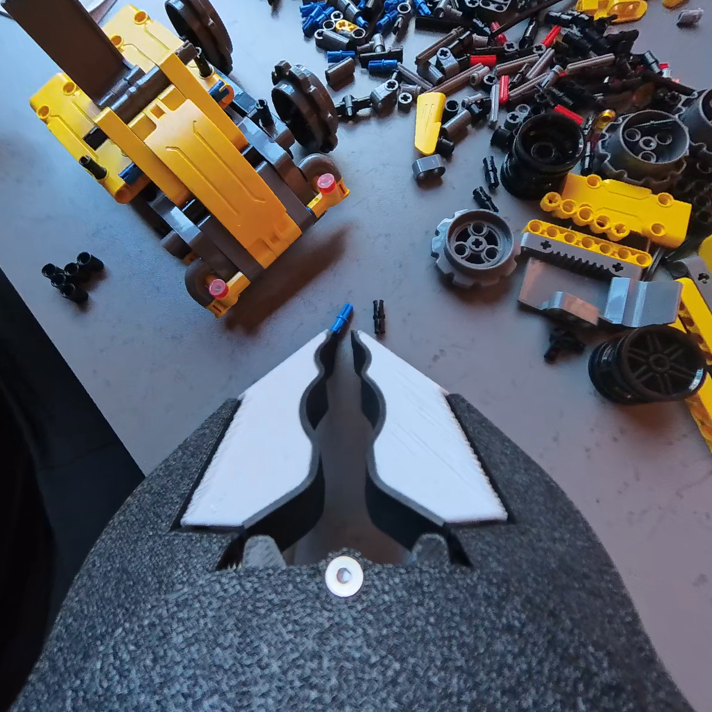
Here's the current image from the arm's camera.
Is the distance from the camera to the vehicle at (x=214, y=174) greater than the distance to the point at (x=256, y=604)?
Yes

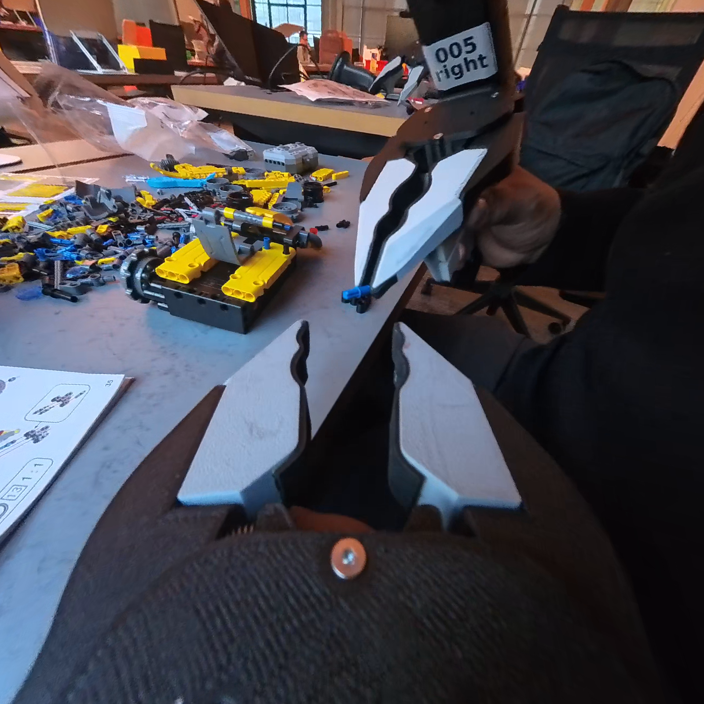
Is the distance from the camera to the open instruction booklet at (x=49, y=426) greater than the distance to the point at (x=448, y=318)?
No

